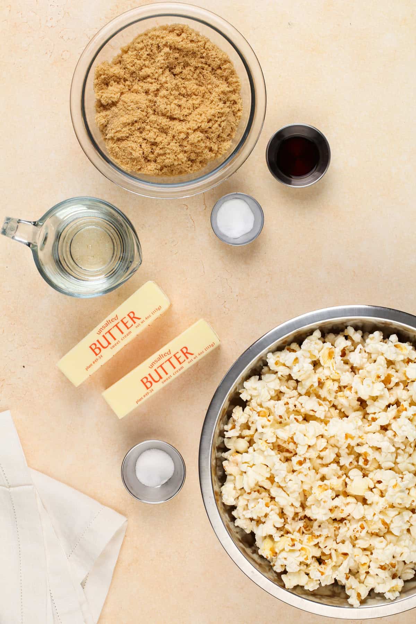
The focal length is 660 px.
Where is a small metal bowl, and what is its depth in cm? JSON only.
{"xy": [153, 492], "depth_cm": 65.4}
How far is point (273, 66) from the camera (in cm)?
64.4
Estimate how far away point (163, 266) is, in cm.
65.5
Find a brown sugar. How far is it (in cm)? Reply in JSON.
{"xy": [167, 102], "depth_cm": 58.1}
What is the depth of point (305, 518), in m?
0.57
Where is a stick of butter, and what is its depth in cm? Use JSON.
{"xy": [161, 367], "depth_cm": 61.9}
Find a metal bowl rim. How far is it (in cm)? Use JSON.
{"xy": [159, 443], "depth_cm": 64.9}
